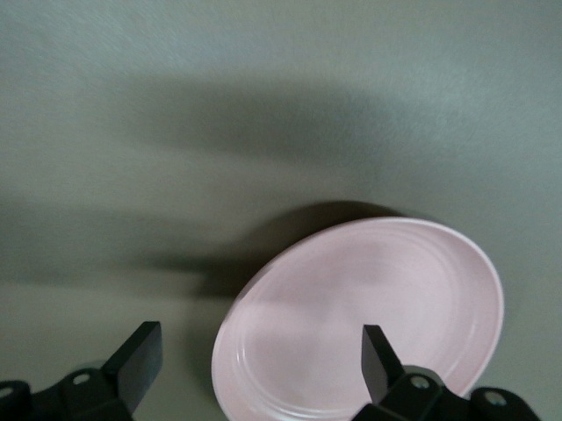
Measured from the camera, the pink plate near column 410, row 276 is 9.2 inches away.
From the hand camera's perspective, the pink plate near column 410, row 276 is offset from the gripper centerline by 0.5 inches up.
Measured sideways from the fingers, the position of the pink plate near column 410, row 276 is 3.8 inches to the right.
